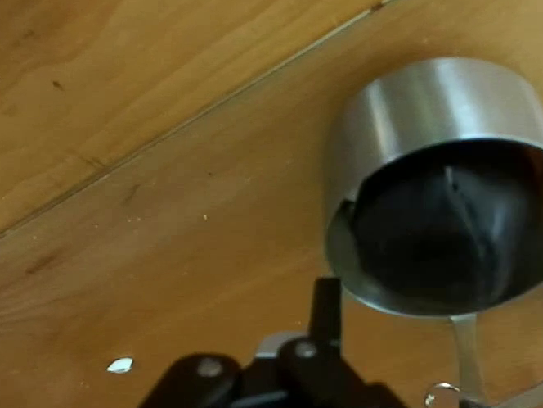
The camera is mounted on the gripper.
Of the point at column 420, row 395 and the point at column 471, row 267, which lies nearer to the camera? The point at column 471, row 267.
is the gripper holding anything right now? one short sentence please it doesn't clearly seem to be holding anything, though its black finger is right by the rim of the metal cup.
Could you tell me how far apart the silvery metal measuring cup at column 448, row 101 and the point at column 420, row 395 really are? Roughly 0.19 metres.
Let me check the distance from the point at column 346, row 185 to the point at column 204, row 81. Roughly 0.06 metres.
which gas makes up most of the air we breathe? nitrogen
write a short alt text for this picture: metal cup on a wooden surface beside a black gripper
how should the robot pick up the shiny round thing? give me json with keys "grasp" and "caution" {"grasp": "pinch the rim or the thin handle", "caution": "keep it level in case there's something inside, and grip firmly since smooth metal can slip"}
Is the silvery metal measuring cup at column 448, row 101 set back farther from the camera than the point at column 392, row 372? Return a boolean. False
